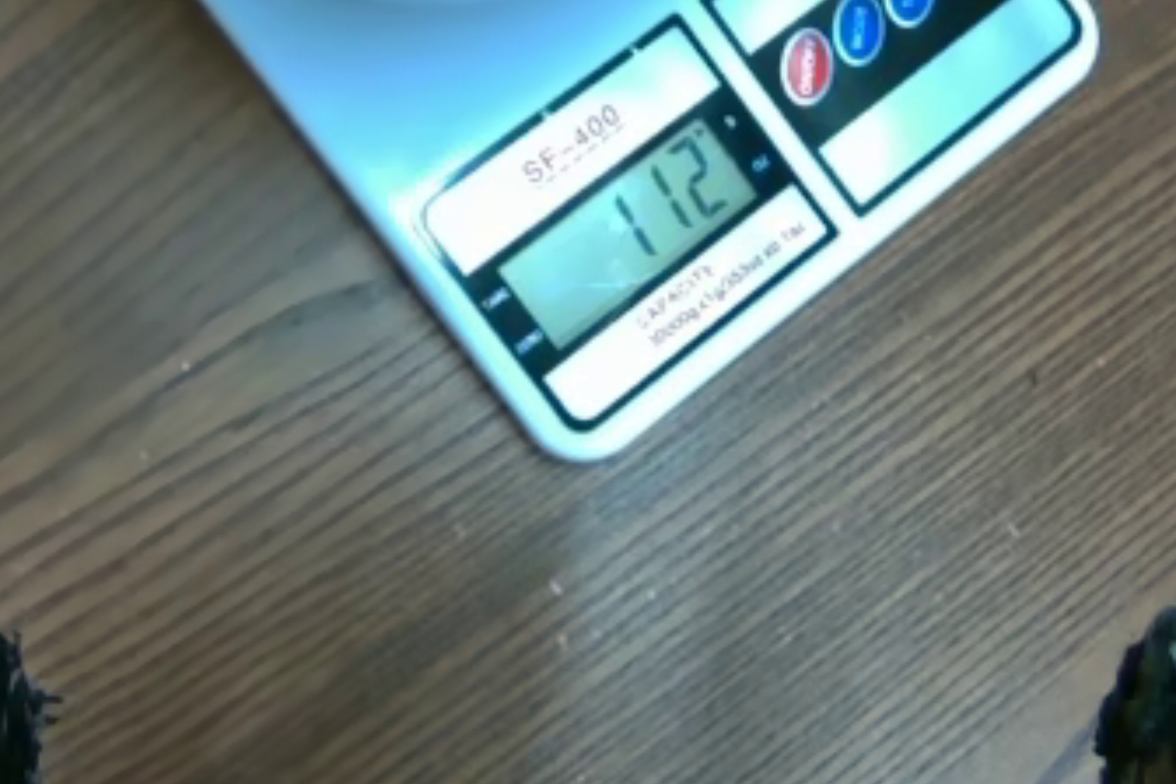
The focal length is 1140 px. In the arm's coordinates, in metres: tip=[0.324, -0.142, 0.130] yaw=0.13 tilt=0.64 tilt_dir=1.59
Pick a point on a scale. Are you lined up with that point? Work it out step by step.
Scale: at (642, 113)
Going straight down, the gripper lands at: (526, 581)
Offset right in the picture ≈ 0.020 m
Offset up in the picture ≈ 0.092 m
Picture right, in the arm's axes = (cos(yaw), sin(yaw)) = (cos(0.13), sin(0.13)) = (0.992, 0.130)
Picture up, in the arm's axes = (-sin(yaw), cos(yaw)) = (-0.130, 0.992)
Move = offset right · picture right + offset up · picture up = 0.020 · (0.992, 0.130) + 0.092 · (-0.130, 0.992) = (0.008, 0.094) m
Goal = tip + move = (0.324, -0.142) + (0.008, 0.094) = (0.332, -0.048) m
Distance to move = √(0.008² + 0.094²) = 0.094 m
Lined up (within 0.02 m)? 0.094 ≥ 0.02, so no
